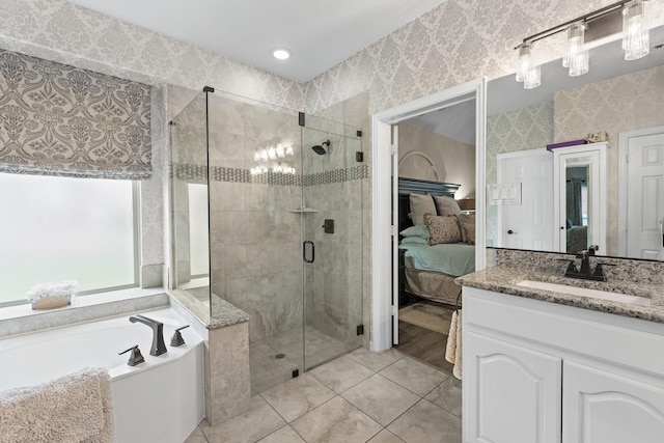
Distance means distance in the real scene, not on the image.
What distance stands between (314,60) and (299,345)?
2.61 m

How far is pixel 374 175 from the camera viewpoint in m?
2.56

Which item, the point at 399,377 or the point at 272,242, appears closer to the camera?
the point at 399,377

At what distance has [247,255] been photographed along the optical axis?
8.29ft

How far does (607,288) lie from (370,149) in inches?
71.4

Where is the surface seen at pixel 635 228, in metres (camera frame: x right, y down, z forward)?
(1.45, 0.03, 1.39)

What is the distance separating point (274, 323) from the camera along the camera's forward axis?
8.38 ft

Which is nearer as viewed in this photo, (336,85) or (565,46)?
(565,46)

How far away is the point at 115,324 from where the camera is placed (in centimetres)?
215

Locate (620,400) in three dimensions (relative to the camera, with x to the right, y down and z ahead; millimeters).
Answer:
(1016, 631, 1025)

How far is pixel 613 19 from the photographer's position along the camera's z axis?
1416 mm

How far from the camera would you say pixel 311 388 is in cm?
210

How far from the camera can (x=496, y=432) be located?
1.37m

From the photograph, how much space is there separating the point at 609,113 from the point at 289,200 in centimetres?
215

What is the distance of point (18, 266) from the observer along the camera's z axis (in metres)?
2.16

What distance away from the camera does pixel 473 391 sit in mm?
1442

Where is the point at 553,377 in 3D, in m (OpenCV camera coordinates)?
(0.90, 0.63, 1.18)

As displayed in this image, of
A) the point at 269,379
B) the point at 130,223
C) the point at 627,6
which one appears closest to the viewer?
the point at 627,6

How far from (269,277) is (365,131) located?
157cm

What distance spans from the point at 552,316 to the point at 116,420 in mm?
2039

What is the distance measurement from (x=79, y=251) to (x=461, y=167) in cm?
515

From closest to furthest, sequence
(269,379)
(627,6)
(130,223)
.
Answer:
(627,6), (269,379), (130,223)

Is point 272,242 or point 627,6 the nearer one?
point 627,6
